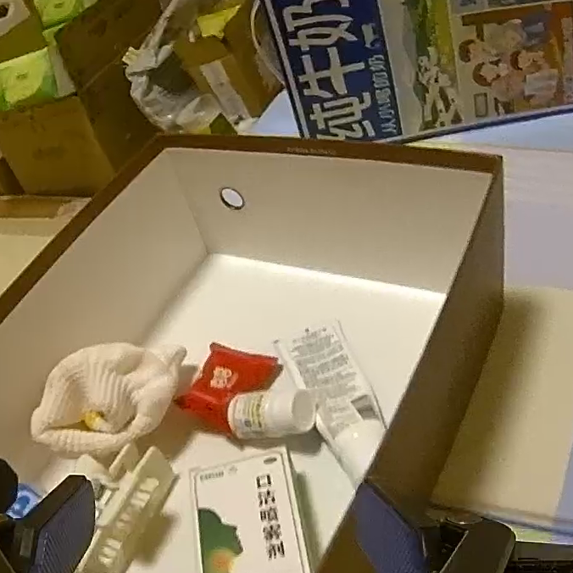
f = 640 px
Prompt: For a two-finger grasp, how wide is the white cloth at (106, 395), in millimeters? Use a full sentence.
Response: The white cloth at (106, 395) is approximately 76 millimeters in width.

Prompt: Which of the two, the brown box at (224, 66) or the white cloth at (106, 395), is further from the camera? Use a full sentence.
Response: Between the white cloth at (106, 395) and the brown box at (224, 66), the one that lies farther from the camera is the brown box.

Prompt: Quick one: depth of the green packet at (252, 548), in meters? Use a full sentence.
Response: Relative to the camera, the green packet at (252, 548) sits at a depth of 0.294 meters.

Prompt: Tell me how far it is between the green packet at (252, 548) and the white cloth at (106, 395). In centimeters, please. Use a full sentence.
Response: Between the green packet at (252, 548) and the white cloth at (106, 395), the distance is 12.4 centimeters.

